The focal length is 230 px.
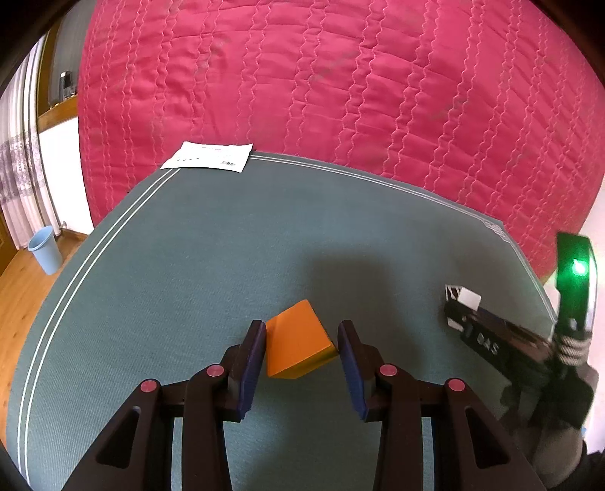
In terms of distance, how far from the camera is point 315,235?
0.841 ft

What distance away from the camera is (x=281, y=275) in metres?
0.21

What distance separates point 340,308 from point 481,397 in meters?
0.17

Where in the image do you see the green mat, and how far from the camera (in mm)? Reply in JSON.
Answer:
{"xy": [197, 264], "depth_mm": 198}

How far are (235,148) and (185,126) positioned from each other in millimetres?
138

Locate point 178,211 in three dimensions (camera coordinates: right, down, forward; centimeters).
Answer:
(-15.0, -6.5, 24.6)

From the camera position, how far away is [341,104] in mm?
346

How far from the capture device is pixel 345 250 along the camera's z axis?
24.8 centimetres

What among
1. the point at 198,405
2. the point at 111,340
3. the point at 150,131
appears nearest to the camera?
the point at 198,405

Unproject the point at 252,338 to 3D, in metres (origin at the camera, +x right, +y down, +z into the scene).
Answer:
(-0.023, 0.033, 0.099)

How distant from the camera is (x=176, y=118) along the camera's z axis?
0.36 m

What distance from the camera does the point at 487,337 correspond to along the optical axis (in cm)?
15.0

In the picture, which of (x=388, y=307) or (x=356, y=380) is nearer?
(x=356, y=380)

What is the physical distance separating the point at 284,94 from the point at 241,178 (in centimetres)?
18.9

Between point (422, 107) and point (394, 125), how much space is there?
7.3 cm

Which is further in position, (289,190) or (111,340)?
(289,190)

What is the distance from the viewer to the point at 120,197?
1.536 feet

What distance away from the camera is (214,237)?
0.23m
